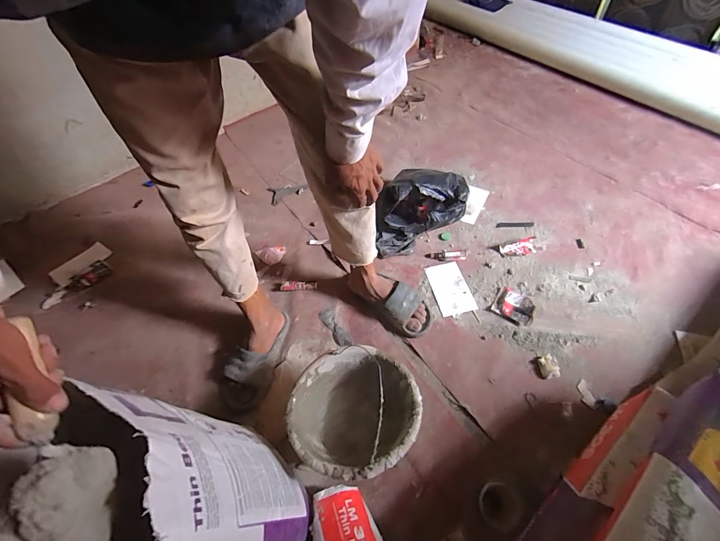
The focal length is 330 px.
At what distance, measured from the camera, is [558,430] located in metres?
0.740

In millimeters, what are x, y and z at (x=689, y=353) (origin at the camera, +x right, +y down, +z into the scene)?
(839, 211, 842)

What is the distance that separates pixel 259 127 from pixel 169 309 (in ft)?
2.730

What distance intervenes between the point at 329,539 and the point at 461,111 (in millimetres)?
1675

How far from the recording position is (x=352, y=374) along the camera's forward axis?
0.752 metres

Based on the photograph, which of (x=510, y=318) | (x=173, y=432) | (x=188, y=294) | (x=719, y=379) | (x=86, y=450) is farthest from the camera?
(x=188, y=294)

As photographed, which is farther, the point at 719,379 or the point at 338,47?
the point at 719,379

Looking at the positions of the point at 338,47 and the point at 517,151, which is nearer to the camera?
the point at 338,47

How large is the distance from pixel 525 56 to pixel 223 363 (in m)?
2.208

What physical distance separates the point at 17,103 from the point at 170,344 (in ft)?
3.152

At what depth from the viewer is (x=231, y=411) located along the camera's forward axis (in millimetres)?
824

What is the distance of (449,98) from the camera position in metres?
1.625

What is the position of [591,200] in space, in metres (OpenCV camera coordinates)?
(0.801, -0.243, 1.150)

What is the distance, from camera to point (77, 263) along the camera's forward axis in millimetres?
1166

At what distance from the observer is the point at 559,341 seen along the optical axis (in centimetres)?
87.9

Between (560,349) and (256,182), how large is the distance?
1.214 metres

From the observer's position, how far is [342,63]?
37.4 cm

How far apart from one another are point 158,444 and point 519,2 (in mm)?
2725

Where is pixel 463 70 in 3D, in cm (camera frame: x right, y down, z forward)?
(57.1, -110.1, 183.7)

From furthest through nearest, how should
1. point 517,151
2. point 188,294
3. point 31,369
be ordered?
1. point 517,151
2. point 188,294
3. point 31,369

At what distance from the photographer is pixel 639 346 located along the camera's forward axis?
2.855 feet

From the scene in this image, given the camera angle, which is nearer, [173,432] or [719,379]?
[173,432]

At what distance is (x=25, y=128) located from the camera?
3.695 ft
